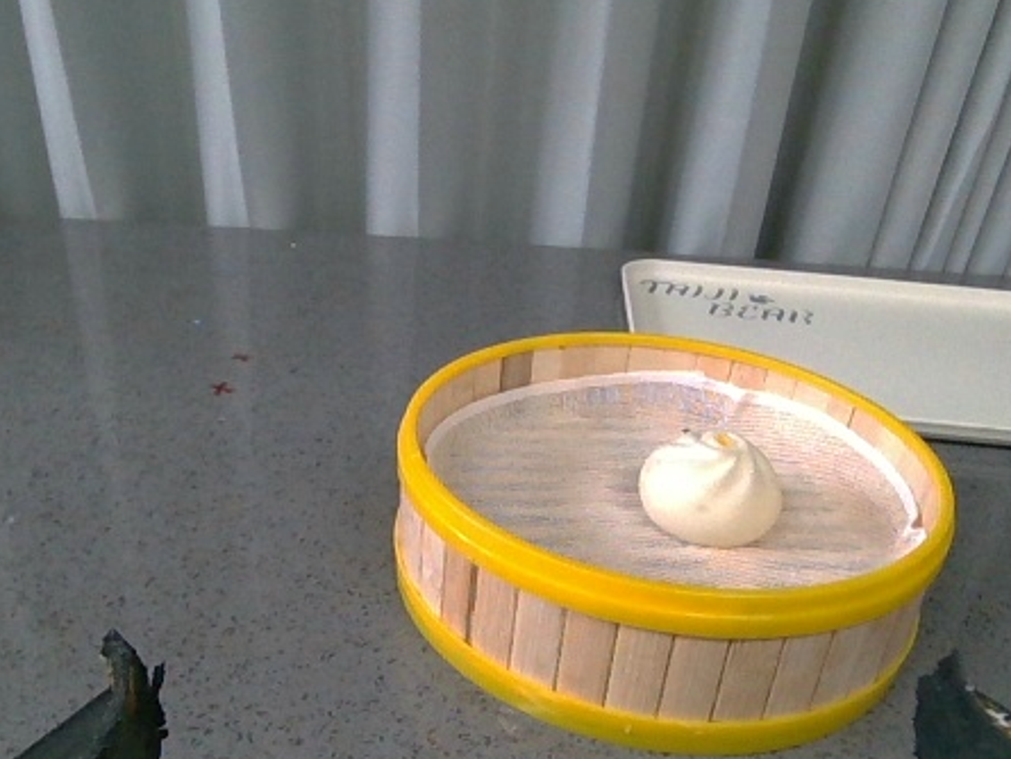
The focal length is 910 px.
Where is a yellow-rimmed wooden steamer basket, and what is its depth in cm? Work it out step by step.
Pixel: (669, 666)
Edge pixels: (400, 476), (918, 606)
Apparent size = √((918 - 400)² + (606 - 476)²) = 534 px
Real size ≈ 18.2 cm
Depth = focal length · real size / apparent size = 910 · 18.2 / 534 = 31.0 cm
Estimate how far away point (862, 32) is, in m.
0.698
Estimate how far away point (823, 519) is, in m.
0.382
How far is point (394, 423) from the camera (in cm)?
50.3
